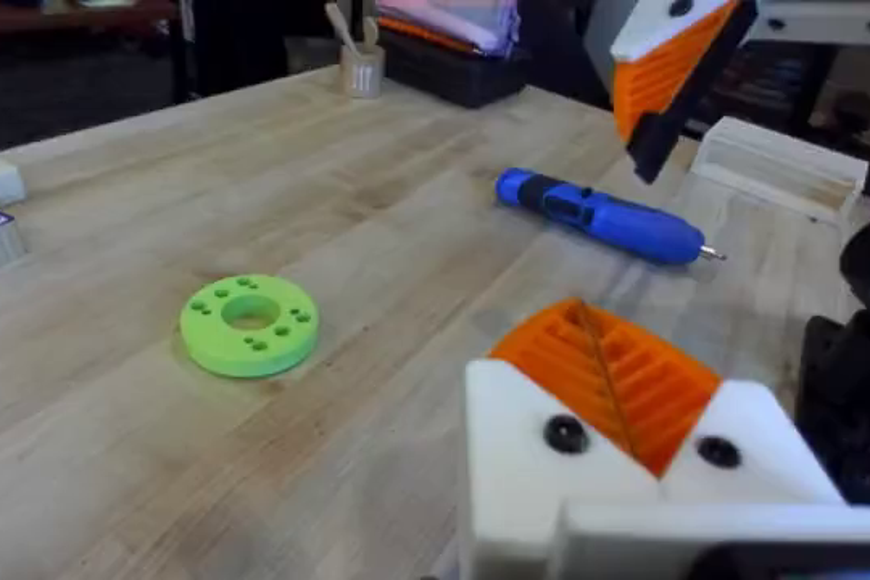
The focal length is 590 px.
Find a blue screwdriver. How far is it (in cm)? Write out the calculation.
Position in the image: (601, 215)
Opposite edges: (497, 183), (702, 251)
Span in pixels = sqrt((702 - 497)^2 + (251 - 183)^2) = 216 px
Actual span: about 20.5 cm
Distance from the camera = focal length * actual span / span in pixels = 590 * 20.5 / 216 = 56.0 cm
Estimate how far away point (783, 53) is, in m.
1.448
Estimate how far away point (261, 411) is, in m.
0.347
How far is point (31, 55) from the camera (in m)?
2.841
